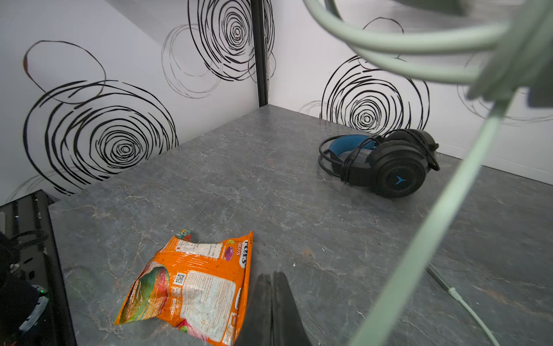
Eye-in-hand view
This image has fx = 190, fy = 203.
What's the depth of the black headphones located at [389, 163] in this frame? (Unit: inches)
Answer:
13.2
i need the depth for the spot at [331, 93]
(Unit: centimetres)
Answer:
66.5
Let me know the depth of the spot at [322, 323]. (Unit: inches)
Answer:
9.2
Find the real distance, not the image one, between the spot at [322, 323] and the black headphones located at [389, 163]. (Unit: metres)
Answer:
0.257
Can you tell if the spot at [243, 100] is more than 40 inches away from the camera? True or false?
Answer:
false
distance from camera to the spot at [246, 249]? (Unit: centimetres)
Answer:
28.3
